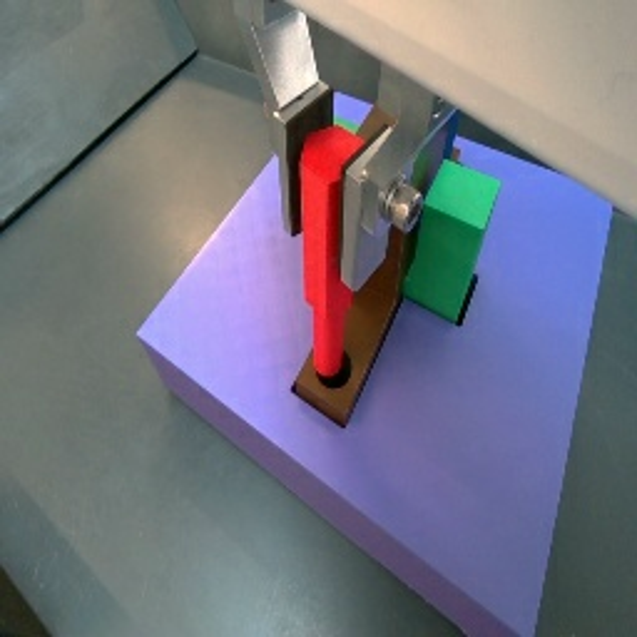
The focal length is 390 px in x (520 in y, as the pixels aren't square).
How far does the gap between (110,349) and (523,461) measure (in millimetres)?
282

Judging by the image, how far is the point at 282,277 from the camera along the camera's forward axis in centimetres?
24.8

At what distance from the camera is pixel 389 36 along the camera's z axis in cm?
7.5

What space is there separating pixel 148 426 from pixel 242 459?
0.071 metres

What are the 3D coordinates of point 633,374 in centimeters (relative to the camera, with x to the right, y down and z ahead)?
(21.9, 2.9, 26.2)

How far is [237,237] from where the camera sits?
0.267 metres

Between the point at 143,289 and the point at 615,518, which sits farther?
the point at 143,289

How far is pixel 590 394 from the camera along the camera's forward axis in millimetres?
257

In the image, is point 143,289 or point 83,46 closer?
point 143,289

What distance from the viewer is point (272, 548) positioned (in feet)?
0.742

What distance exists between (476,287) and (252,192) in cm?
16.3

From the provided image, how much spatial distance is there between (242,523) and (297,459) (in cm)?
6.6

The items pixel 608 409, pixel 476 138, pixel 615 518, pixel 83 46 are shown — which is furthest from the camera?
pixel 83 46

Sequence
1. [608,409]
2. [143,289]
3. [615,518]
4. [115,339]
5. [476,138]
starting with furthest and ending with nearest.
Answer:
[476,138] > [143,289] > [115,339] > [608,409] > [615,518]

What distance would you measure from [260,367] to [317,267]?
0.078 metres

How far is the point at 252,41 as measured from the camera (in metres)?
0.122

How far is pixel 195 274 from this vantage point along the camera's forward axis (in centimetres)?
25.3

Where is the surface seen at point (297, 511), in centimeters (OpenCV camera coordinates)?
(-0.9, 8.8, 23.5)

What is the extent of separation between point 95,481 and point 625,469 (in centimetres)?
33.3

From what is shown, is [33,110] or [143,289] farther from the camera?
[33,110]

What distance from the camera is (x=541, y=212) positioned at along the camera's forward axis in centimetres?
26.0

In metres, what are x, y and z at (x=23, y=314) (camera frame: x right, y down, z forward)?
(-0.239, -0.002, 0.319)

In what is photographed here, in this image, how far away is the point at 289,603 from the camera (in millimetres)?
213
